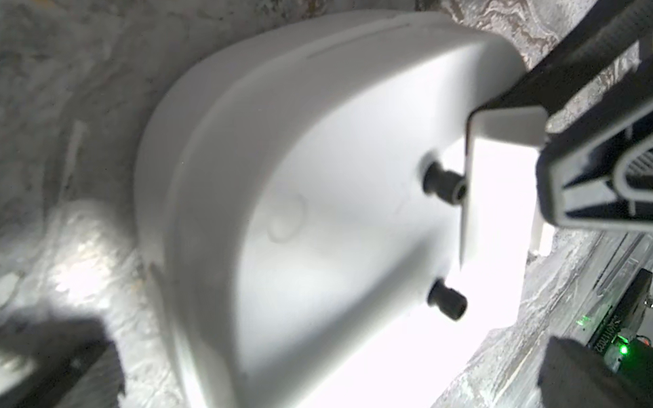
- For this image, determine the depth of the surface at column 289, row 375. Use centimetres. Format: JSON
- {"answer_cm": 8.6}
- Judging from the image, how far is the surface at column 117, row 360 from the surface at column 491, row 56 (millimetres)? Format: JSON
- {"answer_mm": 102}
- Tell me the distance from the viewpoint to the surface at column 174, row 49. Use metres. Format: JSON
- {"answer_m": 0.085}
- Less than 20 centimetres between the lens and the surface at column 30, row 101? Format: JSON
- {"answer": true}
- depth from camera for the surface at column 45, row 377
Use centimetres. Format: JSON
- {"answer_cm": 9.4}
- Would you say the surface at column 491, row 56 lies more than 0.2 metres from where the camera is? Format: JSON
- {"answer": false}
